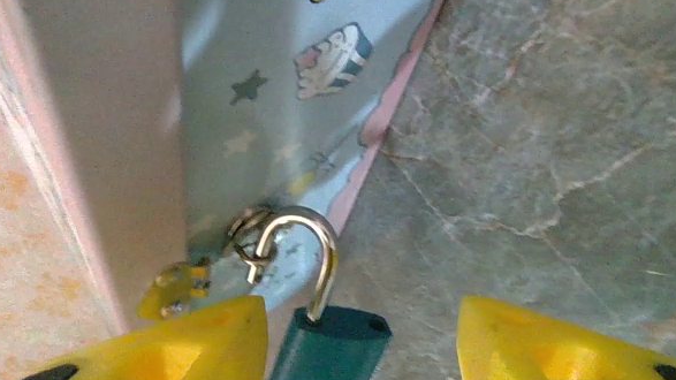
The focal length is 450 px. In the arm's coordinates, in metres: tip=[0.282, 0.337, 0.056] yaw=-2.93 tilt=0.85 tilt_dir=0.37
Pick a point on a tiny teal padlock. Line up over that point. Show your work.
Tiny teal padlock: at (325, 363)
Spot straight below the gripper: (473, 232)
Offset right in the picture ~ -0.006 m
Offset up in the picture ~ -0.018 m
Picture right, in the arm's axes = (cos(yaw), sin(yaw)) = (cos(-2.93), sin(-2.93)) = (-0.978, -0.210)
Picture up, in the arm's axes = (-sin(yaw), cos(yaw)) = (0.210, -0.978)
Move = offset right * picture right + offset up * picture up = -0.006 * (-0.978, -0.210) + (-0.018) * (0.210, -0.978) = (0.002, 0.019) m
New position = tip + move = (0.282, 0.337) + (0.002, 0.019) = (0.284, 0.356) m
Distance to move = sqrt(0.002**2 + 0.019**2) = 0.019 m
Lined up already (within 0.02 m)? 0.019 < 0.02, so yes
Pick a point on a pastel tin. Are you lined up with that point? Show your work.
Pastel tin: at (288, 24)
Spot straight below the gripper: (473, 232)
Offset right in the picture ~ -0.021 m
Offset up in the picture ~ 0.056 m
Picture right, in the arm's axes = (cos(yaw), sin(yaw)) = (cos(-2.93), sin(-2.93)) = (-0.978, -0.210)
Picture up, in the arm's axes = (-sin(yaw), cos(yaw)) = (0.210, -0.978)
Move = offset right * picture right + offset up * picture up = -0.021 * (-0.978, -0.210) + 0.056 * (0.210, -0.978) = (0.032, -0.050) m
New position = tip + move = (0.282, 0.337) + (0.032, -0.050) = (0.314, 0.287) m
Distance to move = sqrt(0.032**2 + (-0.050)**2) = 0.059 m
Lined up (within 0.02 m)? 0.059 >= 0.02, so no
